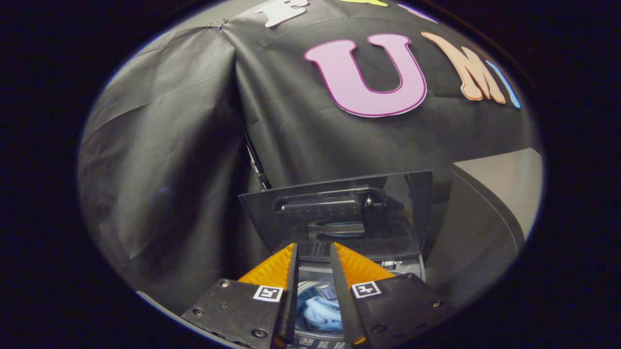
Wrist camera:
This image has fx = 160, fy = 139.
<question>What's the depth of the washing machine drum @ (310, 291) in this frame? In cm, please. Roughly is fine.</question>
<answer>26</answer>
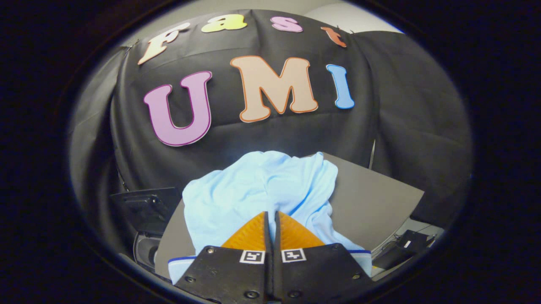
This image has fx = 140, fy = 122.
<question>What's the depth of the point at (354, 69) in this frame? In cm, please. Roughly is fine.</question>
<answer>56</answer>
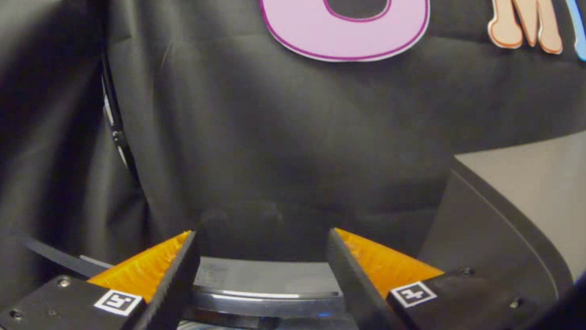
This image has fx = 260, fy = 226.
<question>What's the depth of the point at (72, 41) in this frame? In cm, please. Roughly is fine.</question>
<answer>24</answer>
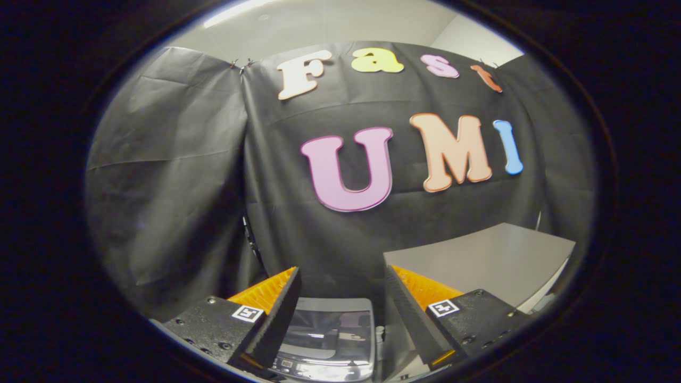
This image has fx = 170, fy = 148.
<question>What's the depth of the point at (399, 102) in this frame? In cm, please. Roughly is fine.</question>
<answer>50</answer>
